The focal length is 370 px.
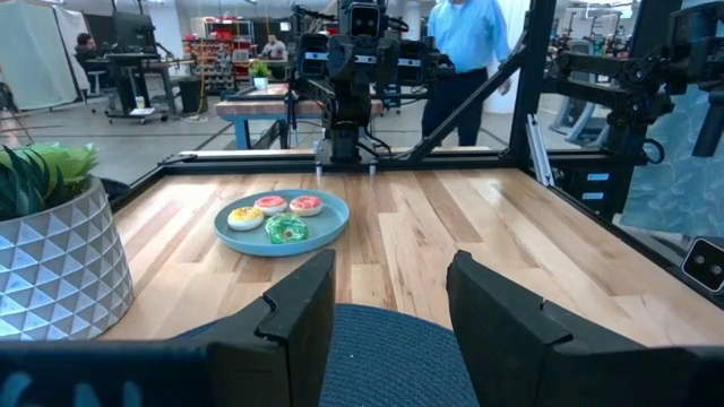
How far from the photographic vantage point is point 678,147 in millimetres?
2095

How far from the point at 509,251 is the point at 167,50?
4942 mm

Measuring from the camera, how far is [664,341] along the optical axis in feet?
1.046

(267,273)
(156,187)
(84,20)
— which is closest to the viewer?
(267,273)

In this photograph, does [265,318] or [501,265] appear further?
[501,265]

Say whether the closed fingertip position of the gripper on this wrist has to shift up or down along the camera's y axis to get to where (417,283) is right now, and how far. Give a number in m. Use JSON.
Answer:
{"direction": "down", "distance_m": 0.065}

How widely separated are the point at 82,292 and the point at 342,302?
22.8 cm

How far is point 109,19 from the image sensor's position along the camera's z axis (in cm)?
414.3

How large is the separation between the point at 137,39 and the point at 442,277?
5.103 metres

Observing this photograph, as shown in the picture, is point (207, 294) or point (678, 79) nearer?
point (207, 294)

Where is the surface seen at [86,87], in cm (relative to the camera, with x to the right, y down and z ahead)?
(-342.6, -147.1, 446.1)

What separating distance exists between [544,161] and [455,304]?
71.1cm

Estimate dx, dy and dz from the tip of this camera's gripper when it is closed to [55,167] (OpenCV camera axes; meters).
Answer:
(-0.256, -0.050, 0.179)

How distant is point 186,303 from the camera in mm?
372

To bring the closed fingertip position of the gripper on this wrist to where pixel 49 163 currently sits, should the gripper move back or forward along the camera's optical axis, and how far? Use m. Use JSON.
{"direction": "forward", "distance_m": 0.174}

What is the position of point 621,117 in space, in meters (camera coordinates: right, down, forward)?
(0.574, -0.201, 0.810)

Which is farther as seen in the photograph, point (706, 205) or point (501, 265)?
point (706, 205)

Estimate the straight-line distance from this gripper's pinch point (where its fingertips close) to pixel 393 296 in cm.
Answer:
28.3

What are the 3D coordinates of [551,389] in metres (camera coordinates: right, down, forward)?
(0.030, 0.029, 0.058)

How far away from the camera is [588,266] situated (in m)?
0.433

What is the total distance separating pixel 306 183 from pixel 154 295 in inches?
14.37

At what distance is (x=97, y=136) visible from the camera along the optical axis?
417.8cm

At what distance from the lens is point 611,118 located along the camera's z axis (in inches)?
32.77

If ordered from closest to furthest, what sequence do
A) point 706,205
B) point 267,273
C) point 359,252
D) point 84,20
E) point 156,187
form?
point 267,273 < point 359,252 < point 156,187 < point 706,205 < point 84,20

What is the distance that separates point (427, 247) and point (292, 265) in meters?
0.173

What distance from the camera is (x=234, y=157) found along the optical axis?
816 mm

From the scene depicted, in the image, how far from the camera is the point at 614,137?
83.1cm
